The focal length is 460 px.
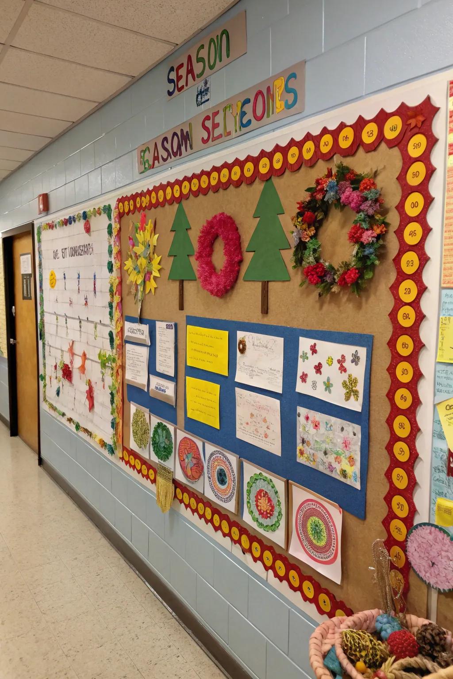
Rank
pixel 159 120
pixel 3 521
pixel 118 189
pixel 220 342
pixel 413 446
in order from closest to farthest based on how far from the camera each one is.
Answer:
pixel 413 446 < pixel 220 342 < pixel 159 120 < pixel 118 189 < pixel 3 521

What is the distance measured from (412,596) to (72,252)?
279 centimetres

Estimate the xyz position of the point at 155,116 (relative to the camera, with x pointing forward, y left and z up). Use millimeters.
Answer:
(2150, 330, 1040)

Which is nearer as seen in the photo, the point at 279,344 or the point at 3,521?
the point at 279,344

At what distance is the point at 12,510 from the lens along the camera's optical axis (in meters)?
3.33

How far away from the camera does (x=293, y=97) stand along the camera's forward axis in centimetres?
143

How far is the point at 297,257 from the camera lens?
1391 mm

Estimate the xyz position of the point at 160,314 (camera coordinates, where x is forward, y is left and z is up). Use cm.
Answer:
(219, 31, 12)

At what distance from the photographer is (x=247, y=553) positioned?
1.74 metres

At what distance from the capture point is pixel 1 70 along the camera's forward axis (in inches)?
89.1

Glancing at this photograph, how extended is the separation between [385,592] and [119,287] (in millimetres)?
1943

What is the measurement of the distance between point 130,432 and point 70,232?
1509mm

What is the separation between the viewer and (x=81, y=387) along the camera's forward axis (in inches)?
124

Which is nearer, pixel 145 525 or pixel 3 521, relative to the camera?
pixel 145 525

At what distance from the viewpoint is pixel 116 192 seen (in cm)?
252

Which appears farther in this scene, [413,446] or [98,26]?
[98,26]

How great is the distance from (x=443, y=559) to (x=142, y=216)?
6.12 feet

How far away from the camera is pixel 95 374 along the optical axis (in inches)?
115

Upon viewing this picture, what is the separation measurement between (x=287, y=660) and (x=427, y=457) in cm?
98

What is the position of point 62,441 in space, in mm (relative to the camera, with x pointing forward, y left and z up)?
(3627, 1291, -807)

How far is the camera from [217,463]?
185cm

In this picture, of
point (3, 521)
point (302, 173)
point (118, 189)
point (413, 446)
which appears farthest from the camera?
point (3, 521)

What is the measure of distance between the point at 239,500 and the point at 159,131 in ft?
5.46
